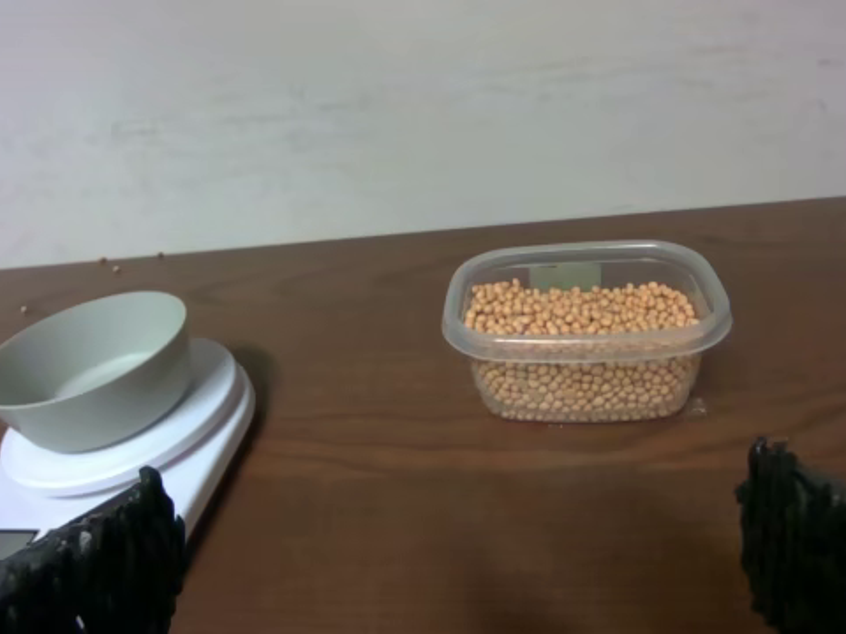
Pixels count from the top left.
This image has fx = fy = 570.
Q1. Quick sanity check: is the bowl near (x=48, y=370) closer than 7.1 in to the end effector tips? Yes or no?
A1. no

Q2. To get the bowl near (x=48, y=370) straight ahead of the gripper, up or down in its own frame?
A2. down

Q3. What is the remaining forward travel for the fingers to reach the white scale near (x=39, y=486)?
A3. about 6.7 in

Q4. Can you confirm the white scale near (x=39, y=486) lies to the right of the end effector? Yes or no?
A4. no

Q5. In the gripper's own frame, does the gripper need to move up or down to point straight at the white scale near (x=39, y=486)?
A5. down

